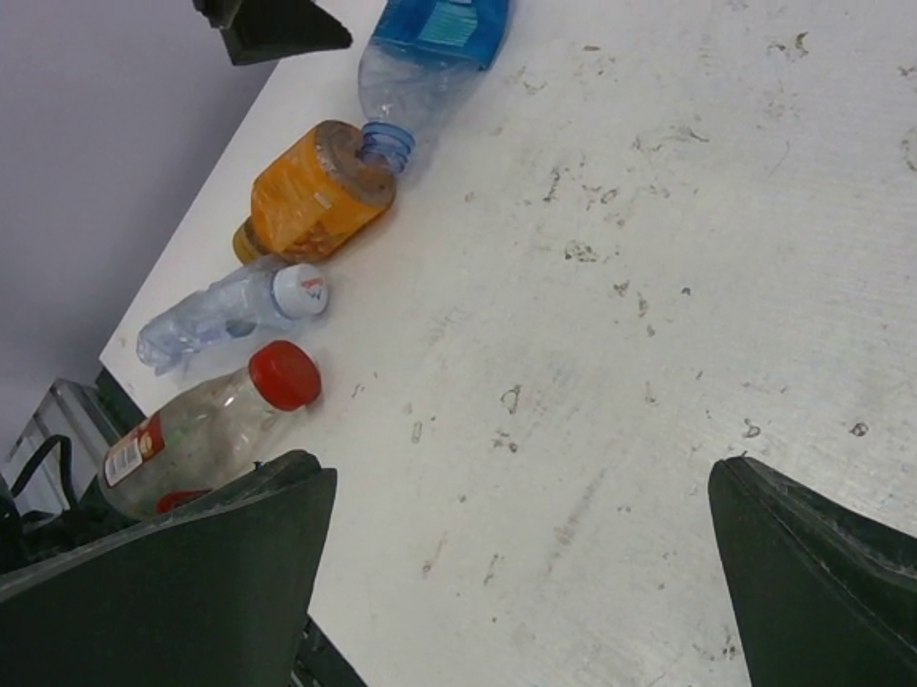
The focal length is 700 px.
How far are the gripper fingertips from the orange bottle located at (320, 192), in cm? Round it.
Approximately 32 cm

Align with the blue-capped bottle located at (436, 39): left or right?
Left

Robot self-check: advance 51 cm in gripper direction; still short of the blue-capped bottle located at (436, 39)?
No

